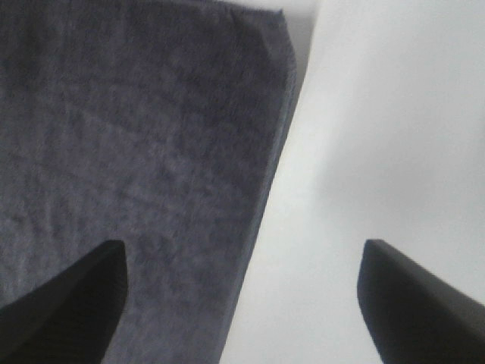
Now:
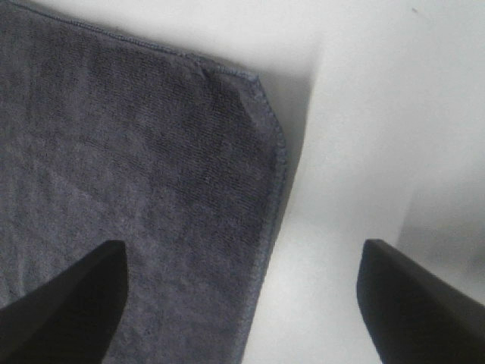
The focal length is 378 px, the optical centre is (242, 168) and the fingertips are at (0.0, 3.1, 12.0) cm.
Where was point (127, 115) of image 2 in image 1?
[161, 57]
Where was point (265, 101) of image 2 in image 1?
[285, 30]
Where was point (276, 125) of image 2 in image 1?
[290, 50]
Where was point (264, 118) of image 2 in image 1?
[280, 47]
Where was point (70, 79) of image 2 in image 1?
[106, 30]
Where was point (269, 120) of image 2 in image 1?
[285, 47]
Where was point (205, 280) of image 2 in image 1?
[228, 182]
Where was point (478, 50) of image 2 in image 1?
out of view
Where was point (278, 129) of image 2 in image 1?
[291, 53]
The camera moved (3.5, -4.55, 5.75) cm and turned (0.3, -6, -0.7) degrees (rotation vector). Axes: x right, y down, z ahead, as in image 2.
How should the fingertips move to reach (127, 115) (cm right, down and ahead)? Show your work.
Same point in image 1: (161, 57)
Lens distortion: small
With the camera's turn undone = (161, 57) rotated by (-0.3, 6, 0.7) degrees = (203, 60)
Shift in x = 203 - 127 = 76 px
Pixels from centre = 203 - 242 = -39 px
Depth = (focal length × move right - pixels from centre × move ahead) / shift = (378 × 3.5 - (-39) × 5.75) / 76 = (1323 - (-224.25)) / 76 = 1547.25 / 76 = 20.4 cm
Right of the camera = (x - centre x) × depth / focal length = (127 - 242) × 20.4 / 378 = -6.2 cm
Down from the camera = (y - centre y) × depth / focal length = (115 - 168) × 20.4 / 378 = -2.9 cm
From the fingertips = (right, down, depth) - fingertips = (-6.2, -2.9, 20.4) - (0.0, 3.1, 12.0) = (-6.2, -6.0, 8.4) cm
Between the fingers? no
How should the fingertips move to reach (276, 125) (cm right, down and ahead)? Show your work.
Same point in image 1: (290, 50)
Lens distortion: small
With the camera's turn undone = (290, 50) rotated by (-0.3, 6, 0.7) degrees = (332, 51)
Shift in y = 51 - 125 = -74 px
Pixels from centre = 51 - 168 = -117 px
Depth = (focal length × move down - pixels from centre × move ahead) / shift = (378 × (-4.55) - (-117) × 5.75) / (-74) = (-1719.9 - (-672.75)) / (-74) = -1047.15 / (-74) = 14.2 cm
Right of the camera = (x - centre x) × depth / focal length = (276 - 242) × 14.2 / 378 = 1.3 cm
Down from the camera = (y - centre y) × depth / focal length = (125 - 168) × 14.2 / 378 = -1.6 cm
From the fingertips = (right, down, depth) - fingertips = (1.3, -1.6, 14.2) - (0.0, 3.1, 12.0) = (1.3, -4.7, 2.2) cm
Between the fingers? no
